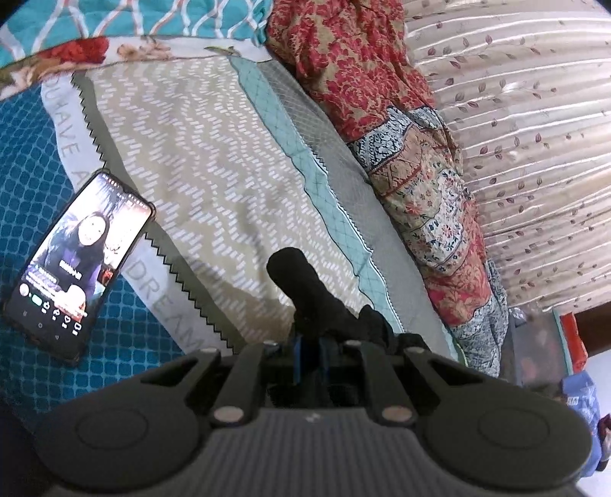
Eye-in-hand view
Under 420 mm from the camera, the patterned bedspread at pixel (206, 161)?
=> Yes
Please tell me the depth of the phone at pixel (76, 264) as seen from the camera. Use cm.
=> 16.1 cm
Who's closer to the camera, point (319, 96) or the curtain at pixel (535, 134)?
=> Point (319, 96)
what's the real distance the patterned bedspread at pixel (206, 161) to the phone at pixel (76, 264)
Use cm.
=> 18.7 cm
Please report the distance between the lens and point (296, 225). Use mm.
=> 391 mm
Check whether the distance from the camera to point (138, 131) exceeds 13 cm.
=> Yes
